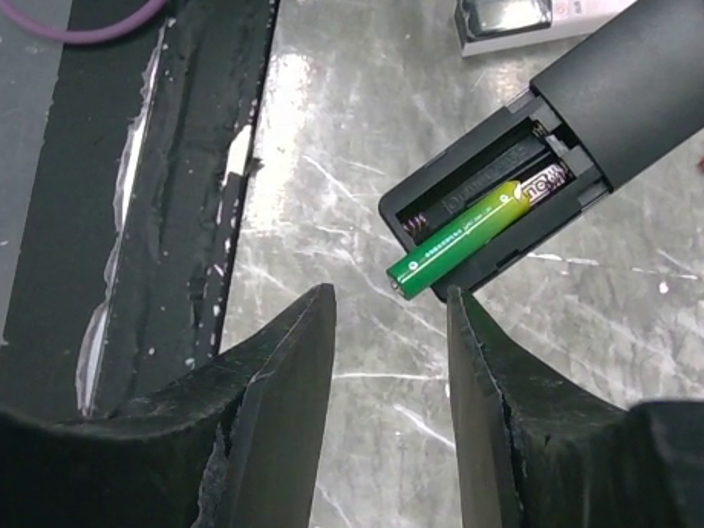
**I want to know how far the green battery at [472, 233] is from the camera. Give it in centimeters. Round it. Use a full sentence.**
The green battery at [472, 233] has a depth from the camera of 16 cm.

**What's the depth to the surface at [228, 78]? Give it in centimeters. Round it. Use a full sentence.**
Seen from the camera, the surface at [228, 78] lies at a depth of 36 cm.

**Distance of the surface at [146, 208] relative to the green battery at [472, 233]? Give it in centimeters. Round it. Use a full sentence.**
The 3D distance between the green battery at [472, 233] and the surface at [146, 208] comes to 25 cm.

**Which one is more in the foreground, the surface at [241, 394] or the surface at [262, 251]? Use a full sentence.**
Of the surface at [241, 394] and the surface at [262, 251], the one in front from the camera's view is the surface at [241, 394].

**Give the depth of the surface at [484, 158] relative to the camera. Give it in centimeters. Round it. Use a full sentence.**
The z-distance from the camera to the surface at [484, 158] is 16 cm.

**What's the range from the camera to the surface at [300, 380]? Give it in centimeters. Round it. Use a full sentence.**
From the lens, the surface at [300, 380] is about 11 cm away.

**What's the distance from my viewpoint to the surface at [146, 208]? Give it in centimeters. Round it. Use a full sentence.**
Measured from the camera, the surface at [146, 208] is 36 cm away.

